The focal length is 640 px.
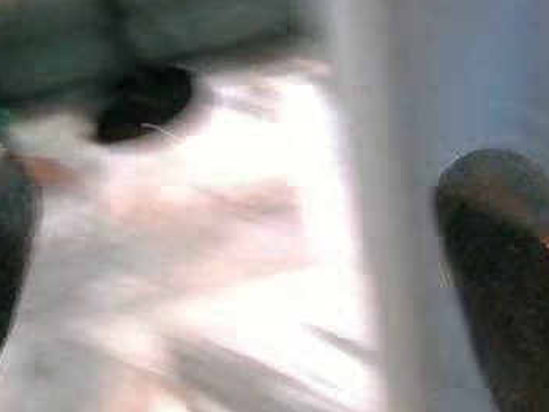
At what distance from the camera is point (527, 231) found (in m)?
0.082

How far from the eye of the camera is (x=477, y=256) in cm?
9.3

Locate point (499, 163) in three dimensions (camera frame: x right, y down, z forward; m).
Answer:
(0.032, -0.006, 0.097)

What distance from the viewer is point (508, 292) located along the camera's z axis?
86 mm

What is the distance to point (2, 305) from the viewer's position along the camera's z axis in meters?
0.082

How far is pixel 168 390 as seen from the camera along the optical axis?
3.277 ft

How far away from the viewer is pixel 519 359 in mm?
85

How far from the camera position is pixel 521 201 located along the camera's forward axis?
87 mm

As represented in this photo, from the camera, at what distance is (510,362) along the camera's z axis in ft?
0.287

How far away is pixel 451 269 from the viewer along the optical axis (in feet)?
0.332
